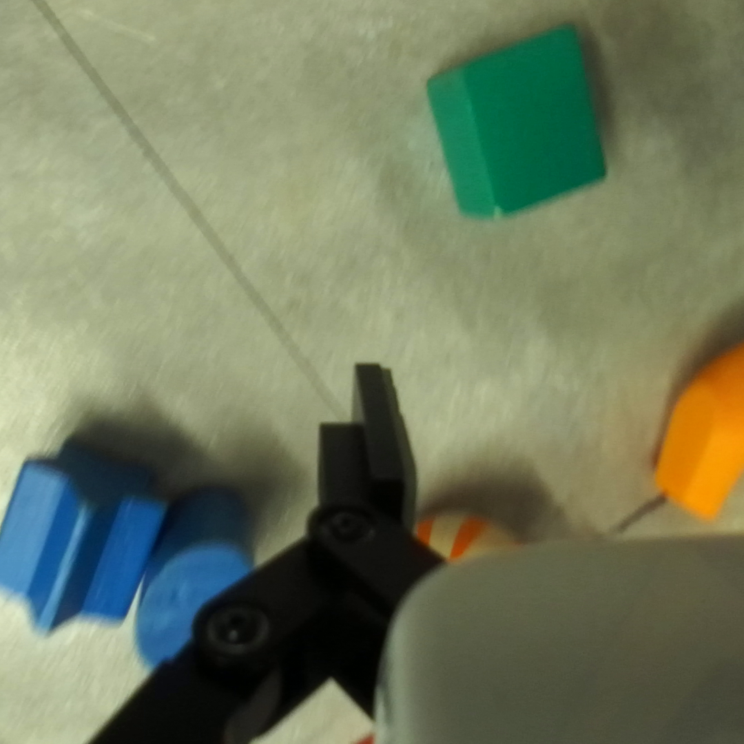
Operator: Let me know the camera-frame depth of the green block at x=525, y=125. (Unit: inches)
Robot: 7.4 in
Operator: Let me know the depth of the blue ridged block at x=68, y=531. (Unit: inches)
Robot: 8.0 in
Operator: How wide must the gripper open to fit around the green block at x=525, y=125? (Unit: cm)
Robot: 4.0 cm
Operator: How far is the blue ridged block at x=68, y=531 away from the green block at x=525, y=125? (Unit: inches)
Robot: 6.4 in
